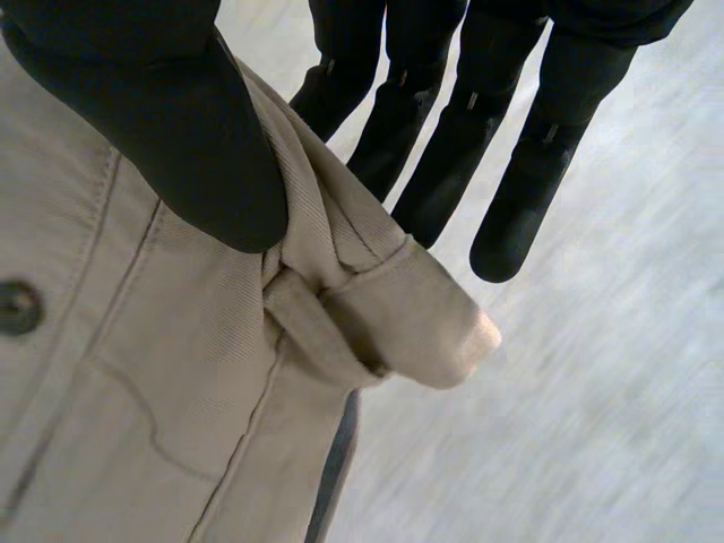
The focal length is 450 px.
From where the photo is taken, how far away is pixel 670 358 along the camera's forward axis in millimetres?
492

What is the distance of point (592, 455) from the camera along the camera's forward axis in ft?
1.55

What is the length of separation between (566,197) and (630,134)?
0.11 meters

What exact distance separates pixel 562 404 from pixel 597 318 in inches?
4.07

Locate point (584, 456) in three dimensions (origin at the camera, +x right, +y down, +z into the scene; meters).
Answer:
(0.242, 0.202, 0.472)

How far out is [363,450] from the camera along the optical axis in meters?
0.46

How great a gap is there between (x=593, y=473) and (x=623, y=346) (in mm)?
140

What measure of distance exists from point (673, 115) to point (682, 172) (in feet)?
0.22

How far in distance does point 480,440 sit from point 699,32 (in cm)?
54.0

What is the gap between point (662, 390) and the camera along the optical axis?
1.597 ft

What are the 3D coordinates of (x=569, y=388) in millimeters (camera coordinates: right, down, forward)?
(230, 131, 481)

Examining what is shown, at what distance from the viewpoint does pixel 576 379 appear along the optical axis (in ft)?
1.58

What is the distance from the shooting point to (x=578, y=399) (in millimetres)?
481

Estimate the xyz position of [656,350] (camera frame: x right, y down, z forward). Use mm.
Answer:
(333, 92, 492)

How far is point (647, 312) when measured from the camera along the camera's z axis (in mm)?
498

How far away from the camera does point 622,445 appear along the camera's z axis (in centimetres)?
47.7

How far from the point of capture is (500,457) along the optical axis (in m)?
0.46

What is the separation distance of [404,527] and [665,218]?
0.45 metres
